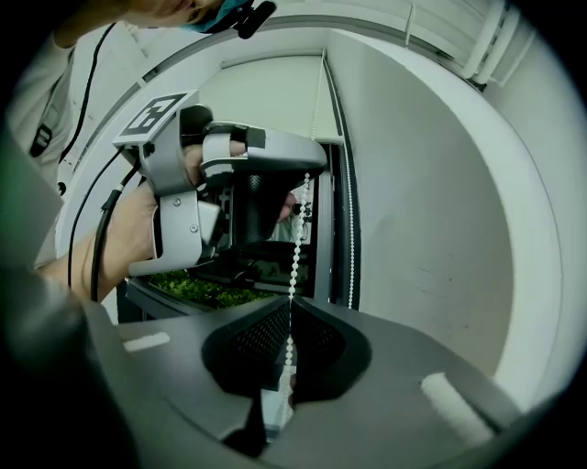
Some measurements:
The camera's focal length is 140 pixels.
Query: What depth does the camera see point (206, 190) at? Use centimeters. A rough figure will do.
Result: roughly 10 centimeters
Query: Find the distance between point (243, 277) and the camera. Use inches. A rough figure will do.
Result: roughly 25 inches
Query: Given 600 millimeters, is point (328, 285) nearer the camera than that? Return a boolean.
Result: true
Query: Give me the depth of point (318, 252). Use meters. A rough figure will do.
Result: roughly 0.29 meters
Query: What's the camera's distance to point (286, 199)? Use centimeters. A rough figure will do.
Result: roughly 13 centimeters
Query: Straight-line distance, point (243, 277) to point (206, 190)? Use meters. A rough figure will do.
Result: roughly 0.61 meters
